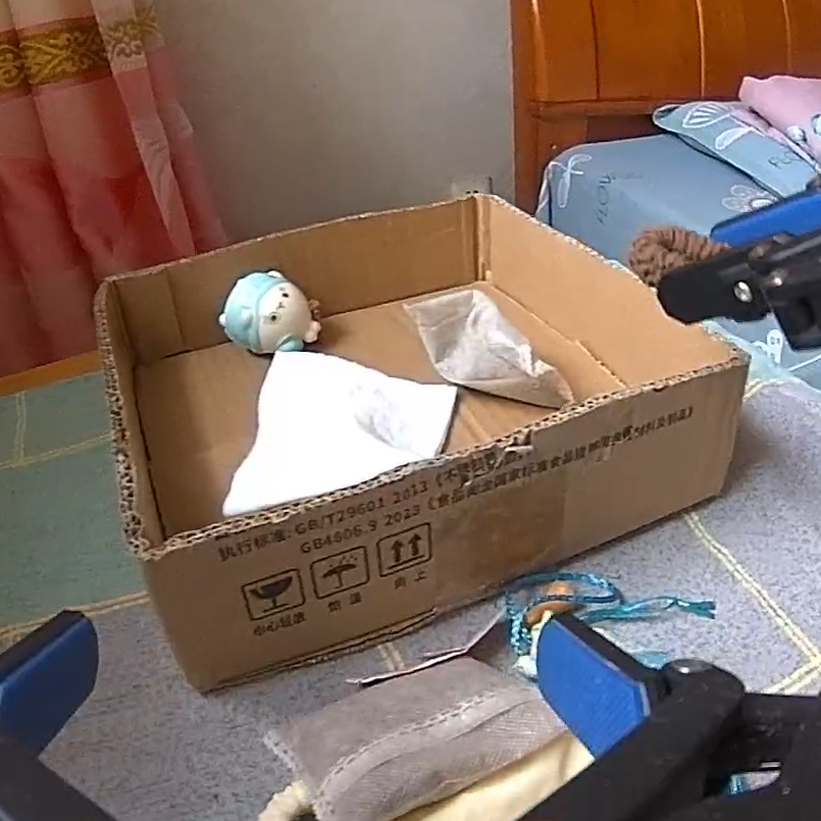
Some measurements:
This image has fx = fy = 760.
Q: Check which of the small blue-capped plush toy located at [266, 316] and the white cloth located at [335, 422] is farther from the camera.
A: The small blue-capped plush toy.
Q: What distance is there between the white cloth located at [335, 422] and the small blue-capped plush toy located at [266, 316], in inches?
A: ~4.4 in.
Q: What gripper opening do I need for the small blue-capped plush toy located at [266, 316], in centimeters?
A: ~5.4 cm.
